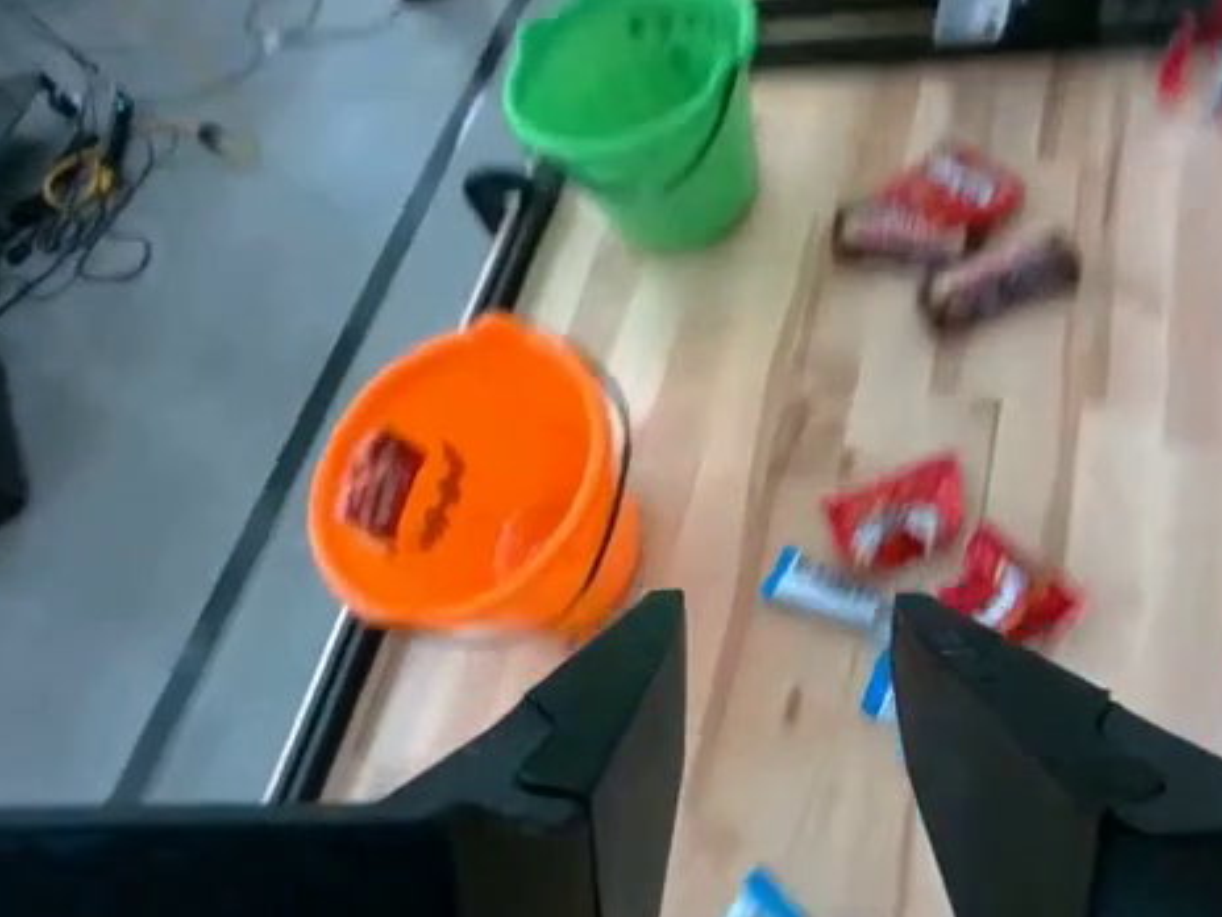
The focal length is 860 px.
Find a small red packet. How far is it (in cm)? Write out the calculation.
Location: (1012, 591)
Edges: (965, 562), (1064, 621)
Span in the image = sqrt((1064 - 965)^2 + (621 - 562)^2) = 115 px
Actual span ≈ 5.7 cm
Depth = focal length * actual span / span in the image = 860 * 5.7 / 115 = 42.6 cm
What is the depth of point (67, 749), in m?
1.68
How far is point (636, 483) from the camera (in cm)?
55.3
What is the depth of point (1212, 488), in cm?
44.8
